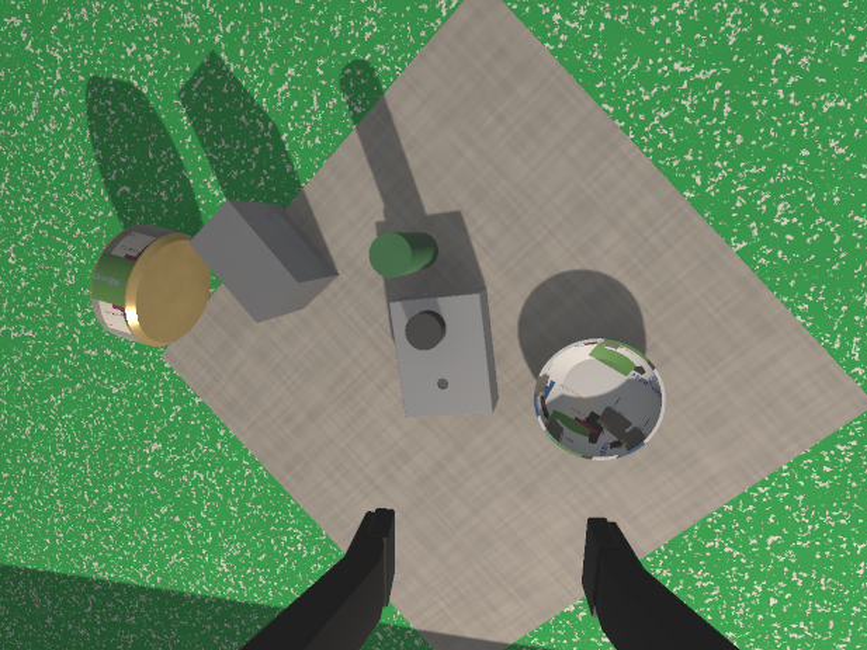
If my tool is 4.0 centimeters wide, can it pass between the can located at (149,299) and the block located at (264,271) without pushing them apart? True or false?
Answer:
False
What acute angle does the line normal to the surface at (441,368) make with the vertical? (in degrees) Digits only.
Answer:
0
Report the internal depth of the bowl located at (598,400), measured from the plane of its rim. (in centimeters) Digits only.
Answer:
2.3
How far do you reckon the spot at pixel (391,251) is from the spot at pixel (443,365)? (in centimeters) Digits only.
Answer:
8.9
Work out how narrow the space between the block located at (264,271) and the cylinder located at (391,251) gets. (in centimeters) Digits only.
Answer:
5.3
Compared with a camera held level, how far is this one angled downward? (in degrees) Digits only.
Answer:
73
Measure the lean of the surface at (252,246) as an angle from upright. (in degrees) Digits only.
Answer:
90
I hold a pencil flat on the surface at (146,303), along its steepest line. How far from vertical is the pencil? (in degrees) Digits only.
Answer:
0
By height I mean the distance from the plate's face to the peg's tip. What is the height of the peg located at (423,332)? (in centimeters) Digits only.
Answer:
1.5
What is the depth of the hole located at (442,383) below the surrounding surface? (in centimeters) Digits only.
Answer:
0.4
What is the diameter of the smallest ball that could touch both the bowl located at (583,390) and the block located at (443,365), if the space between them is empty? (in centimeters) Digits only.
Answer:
2.8
